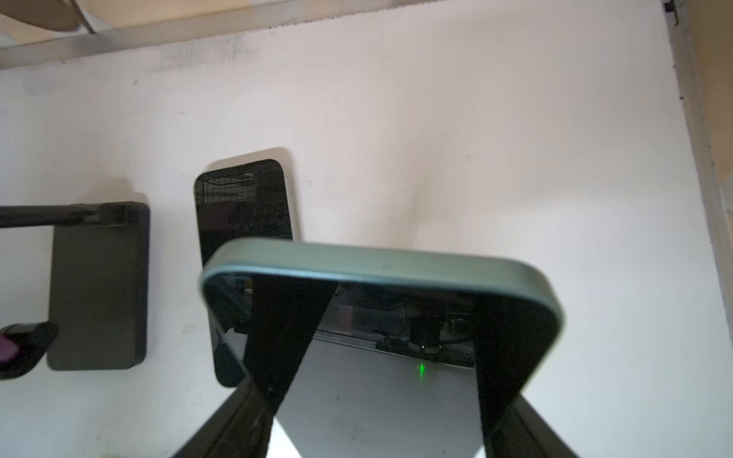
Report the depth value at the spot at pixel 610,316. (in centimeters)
Approx. 17.6 cm.
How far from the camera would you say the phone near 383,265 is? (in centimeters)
Approx. 4.7 cm.
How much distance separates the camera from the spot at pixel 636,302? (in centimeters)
Approx. 17.5 cm.
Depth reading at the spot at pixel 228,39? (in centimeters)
Approx. 22.0 cm.
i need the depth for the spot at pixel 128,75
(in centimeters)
Approx. 22.8 cm.
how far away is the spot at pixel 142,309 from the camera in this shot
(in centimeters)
Approx. 20.9 cm.
